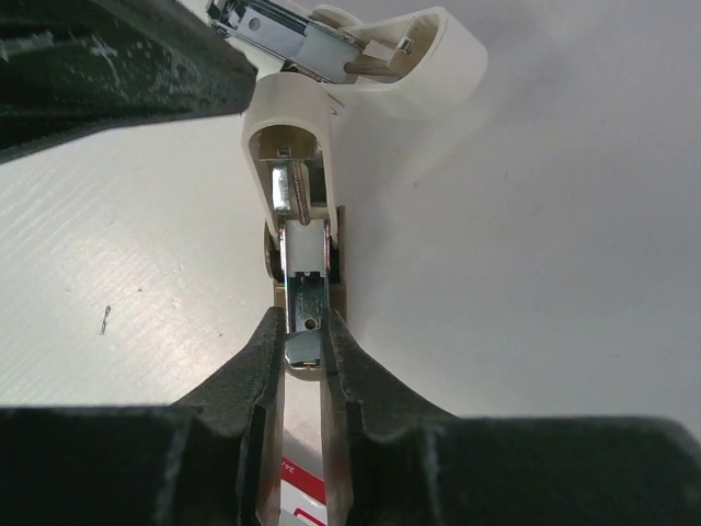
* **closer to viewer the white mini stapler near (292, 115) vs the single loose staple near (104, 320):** The white mini stapler.
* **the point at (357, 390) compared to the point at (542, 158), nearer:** The point at (357, 390).
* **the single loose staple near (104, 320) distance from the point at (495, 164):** 16.4 cm.
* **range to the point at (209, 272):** 18.2 cm.
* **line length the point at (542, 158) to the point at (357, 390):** 12.9 cm.
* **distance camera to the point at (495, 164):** 17.6 cm.
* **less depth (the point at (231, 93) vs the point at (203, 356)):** The point at (231, 93).
